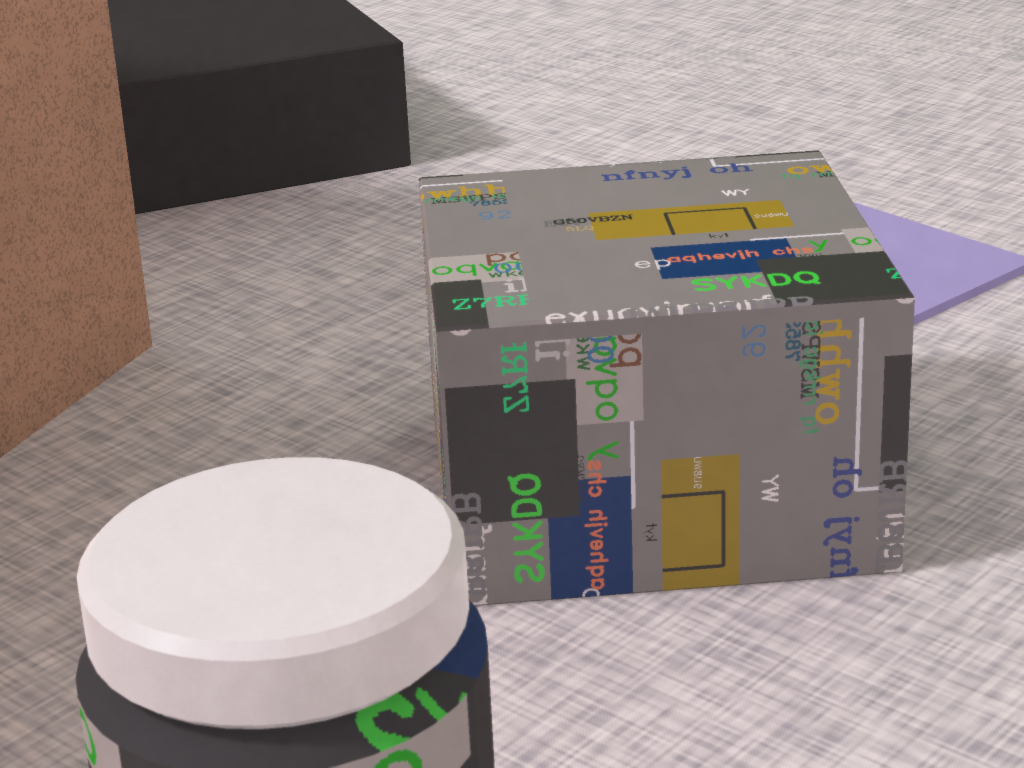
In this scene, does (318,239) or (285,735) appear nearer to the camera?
(285,735)

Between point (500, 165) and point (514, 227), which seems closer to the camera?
point (514, 227)

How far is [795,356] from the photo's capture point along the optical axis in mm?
473

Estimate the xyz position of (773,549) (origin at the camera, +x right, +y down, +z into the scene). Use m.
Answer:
(0.063, 0.040, 0.495)

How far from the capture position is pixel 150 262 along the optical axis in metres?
0.70

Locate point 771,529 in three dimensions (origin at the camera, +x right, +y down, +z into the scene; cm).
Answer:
(6.2, 3.5, 49.3)

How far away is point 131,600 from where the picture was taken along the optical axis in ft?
0.99

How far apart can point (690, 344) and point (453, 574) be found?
0.17 meters

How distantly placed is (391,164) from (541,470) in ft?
1.04

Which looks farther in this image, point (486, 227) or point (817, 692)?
point (486, 227)

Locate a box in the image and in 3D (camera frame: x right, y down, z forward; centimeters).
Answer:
(665, 376), at (3.5, -0.2, 47.3)

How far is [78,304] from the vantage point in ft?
1.97

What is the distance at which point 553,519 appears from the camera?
48.7 centimetres

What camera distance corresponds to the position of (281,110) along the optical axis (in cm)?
75.0

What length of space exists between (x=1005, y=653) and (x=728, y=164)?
156 millimetres

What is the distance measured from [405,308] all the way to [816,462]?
0.680 ft

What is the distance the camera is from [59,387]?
0.60 meters

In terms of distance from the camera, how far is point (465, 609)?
1.037 ft
